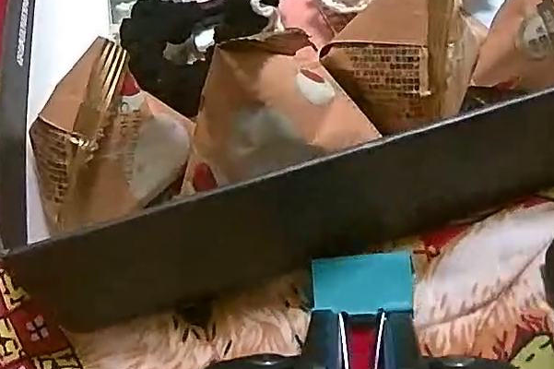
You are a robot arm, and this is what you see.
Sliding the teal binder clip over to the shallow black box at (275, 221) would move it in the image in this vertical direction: up.
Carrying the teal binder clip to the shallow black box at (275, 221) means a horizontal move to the left in the frame.
